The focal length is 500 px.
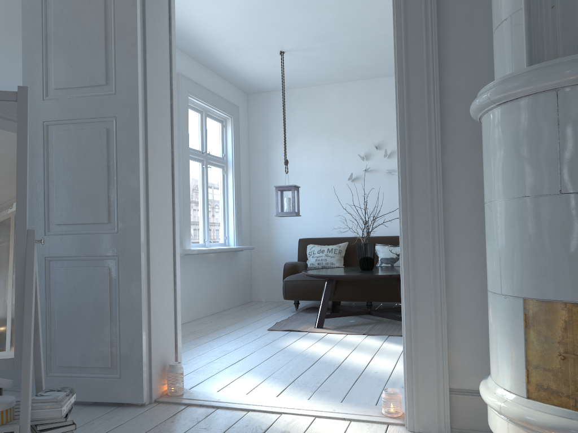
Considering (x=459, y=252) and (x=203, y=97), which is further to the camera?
(x=203, y=97)

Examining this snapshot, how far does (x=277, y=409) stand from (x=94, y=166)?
1.54m

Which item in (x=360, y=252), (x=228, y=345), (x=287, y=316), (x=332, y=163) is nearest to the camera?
(x=228, y=345)

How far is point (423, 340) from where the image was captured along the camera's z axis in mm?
2120

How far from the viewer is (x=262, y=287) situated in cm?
669

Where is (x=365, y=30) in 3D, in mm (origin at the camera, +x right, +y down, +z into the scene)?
(734, -1873, 4803)

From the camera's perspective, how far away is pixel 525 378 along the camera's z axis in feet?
5.14

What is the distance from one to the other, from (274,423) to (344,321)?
2.76 meters

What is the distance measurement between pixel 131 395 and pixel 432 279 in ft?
5.23

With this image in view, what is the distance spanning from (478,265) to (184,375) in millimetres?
1921

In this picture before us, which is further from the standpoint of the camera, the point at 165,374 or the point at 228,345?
the point at 228,345

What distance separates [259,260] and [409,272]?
15.3 ft

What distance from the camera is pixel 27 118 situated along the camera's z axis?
2.06 metres

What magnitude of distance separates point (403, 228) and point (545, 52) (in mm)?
852

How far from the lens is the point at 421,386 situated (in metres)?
2.12

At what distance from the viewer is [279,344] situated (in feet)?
13.0

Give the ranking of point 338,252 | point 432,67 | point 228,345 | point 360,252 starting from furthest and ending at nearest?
1. point 338,252
2. point 360,252
3. point 228,345
4. point 432,67

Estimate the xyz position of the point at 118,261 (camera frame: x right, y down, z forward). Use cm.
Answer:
(-87, 18, 256)

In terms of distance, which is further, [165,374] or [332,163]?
[332,163]

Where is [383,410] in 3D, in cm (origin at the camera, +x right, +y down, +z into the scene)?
(43, 85, 230)

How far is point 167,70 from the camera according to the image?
111 inches

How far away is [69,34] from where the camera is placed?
104 inches

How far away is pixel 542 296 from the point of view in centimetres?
151
